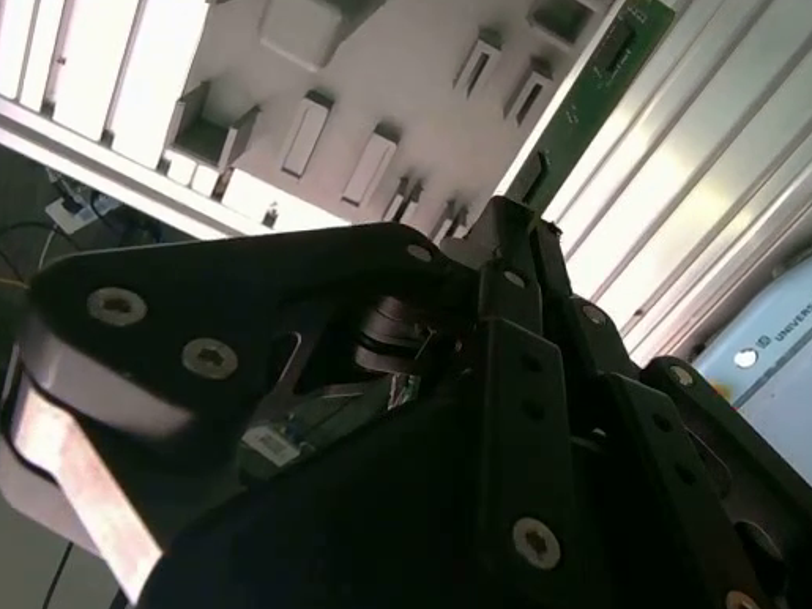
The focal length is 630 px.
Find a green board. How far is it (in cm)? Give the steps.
Location: (644, 19)
Opposite edges: (527, 203), (656, 0)
Size in pixels = √((656 - 527)² + (203 - 0)²) = 241 px
Physical size ≈ 5.8 cm
Depth = focal length × physical size / size in pixels = 630 × 5.8 / 241 = 15.2 cm
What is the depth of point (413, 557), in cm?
6.3
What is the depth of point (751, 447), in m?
0.107
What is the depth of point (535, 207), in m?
0.162
